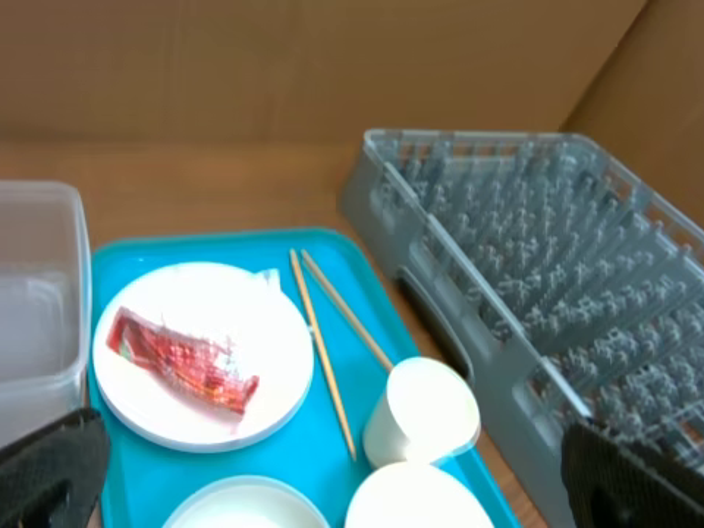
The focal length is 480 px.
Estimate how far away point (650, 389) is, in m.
0.55
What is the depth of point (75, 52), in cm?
51.8
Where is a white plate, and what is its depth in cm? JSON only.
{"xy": [210, 299], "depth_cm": 46.8}
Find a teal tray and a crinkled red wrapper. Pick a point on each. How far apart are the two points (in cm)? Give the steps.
Teal tray: at (157, 475), depth: about 35.2 cm
Crinkled red wrapper: at (194, 364), depth: about 40.3 cm
Difference across the image: about 7.4 cm
Depth difference = 40.3 - 35.2 = 5.1 cm
Straight-line distance = sqrt(difference across the image^2 + depth difference^2) = sqrt(7.4^2 + 5.1^2) = 9.0 cm
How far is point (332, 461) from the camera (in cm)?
40.0
